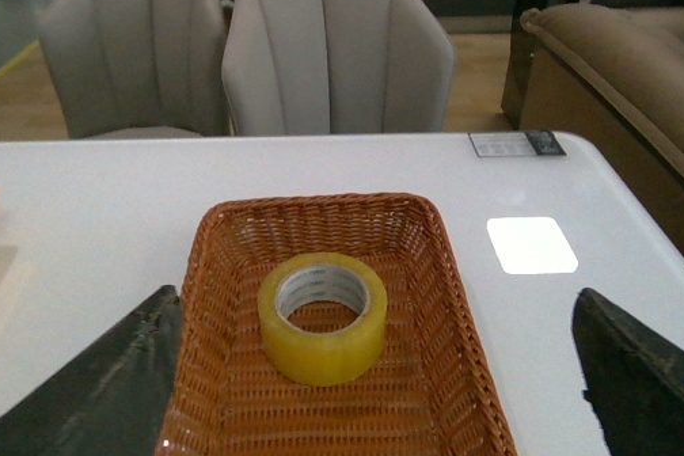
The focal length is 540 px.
### In gripper-forward terms, how far away is the basket @ 219,394 from the tips?
0.214 metres.

### distance left right from fingers to the basket @ 219,394?
Left: 0.100 metres.

### Up or down, in the image from the gripper's camera, to point the fingers at the basket @ 219,394?
Down.

